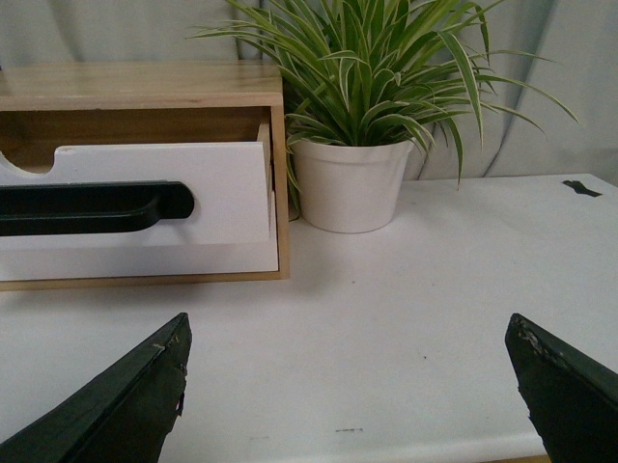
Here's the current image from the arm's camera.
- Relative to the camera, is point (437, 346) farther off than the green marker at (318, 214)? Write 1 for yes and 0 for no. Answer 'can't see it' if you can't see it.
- can't see it
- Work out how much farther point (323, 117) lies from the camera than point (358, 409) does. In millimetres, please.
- around 176 mm
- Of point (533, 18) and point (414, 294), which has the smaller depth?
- point (414, 294)
